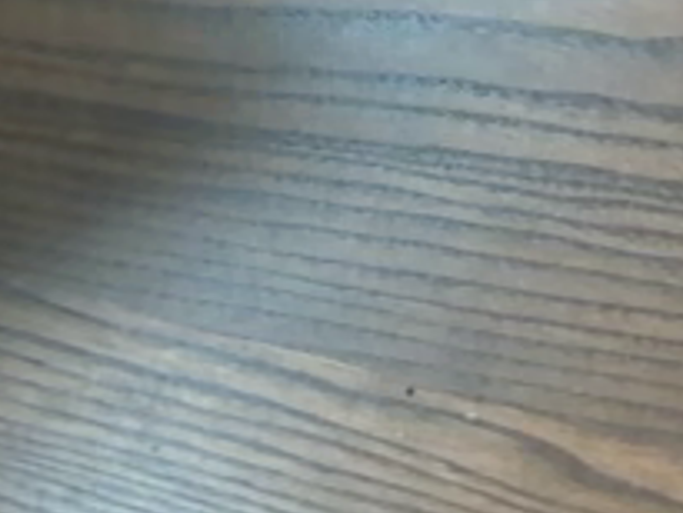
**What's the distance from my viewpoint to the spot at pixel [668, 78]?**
10.5 in

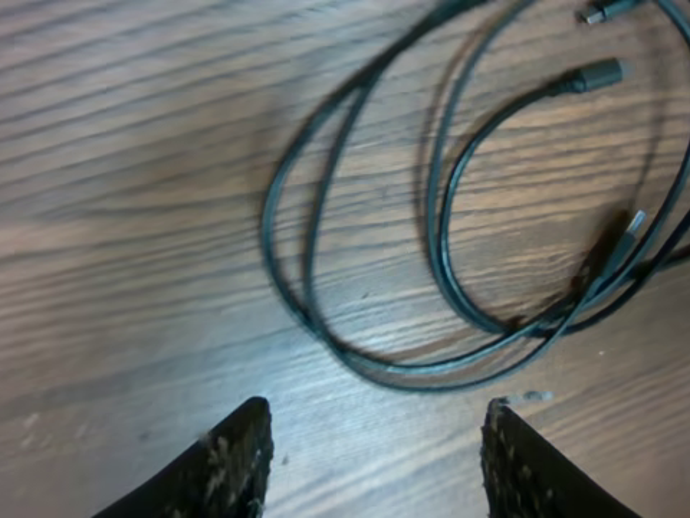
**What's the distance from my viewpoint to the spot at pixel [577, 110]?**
8.1 in

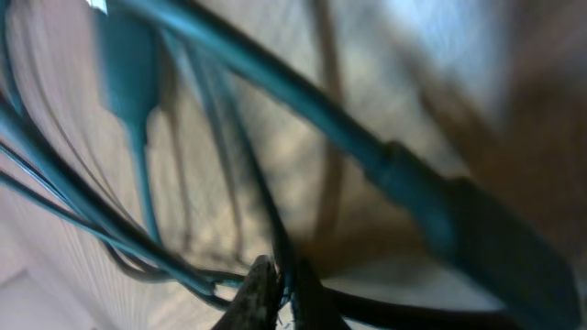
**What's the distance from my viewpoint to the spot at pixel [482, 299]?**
2.7 in

